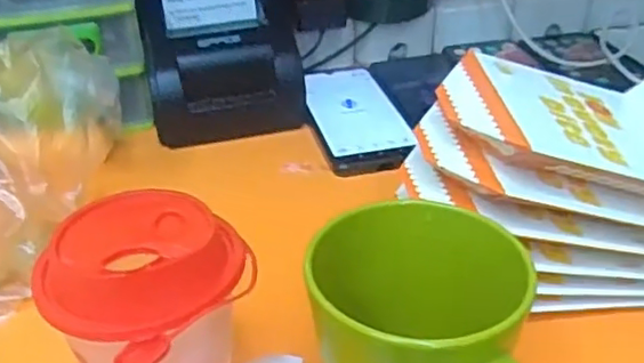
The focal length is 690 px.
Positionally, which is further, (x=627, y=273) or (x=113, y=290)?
(x=627, y=273)

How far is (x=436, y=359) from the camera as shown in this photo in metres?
0.274

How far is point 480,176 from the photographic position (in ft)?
1.184

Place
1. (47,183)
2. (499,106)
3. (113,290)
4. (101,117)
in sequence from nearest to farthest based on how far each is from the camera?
(113,290) → (499,106) → (47,183) → (101,117)

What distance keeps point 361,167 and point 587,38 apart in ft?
1.108

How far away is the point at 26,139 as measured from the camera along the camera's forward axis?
409 millimetres

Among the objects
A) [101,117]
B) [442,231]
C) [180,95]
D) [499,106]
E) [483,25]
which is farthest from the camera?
[483,25]

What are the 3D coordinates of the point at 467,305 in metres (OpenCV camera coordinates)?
(0.068, 0.058, 0.329)

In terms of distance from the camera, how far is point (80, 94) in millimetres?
445

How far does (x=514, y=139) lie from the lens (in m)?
0.344

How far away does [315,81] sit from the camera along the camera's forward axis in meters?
0.663

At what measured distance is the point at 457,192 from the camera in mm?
386

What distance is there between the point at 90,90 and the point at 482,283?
28.8cm

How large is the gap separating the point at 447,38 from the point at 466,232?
45.9 centimetres

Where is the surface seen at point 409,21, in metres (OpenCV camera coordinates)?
(0.088, -0.163, 0.721)

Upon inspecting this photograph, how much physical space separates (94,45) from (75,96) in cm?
12.9

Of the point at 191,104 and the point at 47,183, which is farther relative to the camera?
the point at 191,104

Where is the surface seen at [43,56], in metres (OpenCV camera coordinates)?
(-0.173, -0.078, 0.424)

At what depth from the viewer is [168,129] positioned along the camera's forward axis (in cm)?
57.6

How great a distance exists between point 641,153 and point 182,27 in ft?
1.235

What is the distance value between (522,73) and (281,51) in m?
0.225

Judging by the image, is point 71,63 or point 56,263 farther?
point 71,63

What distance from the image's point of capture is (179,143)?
1.910 ft
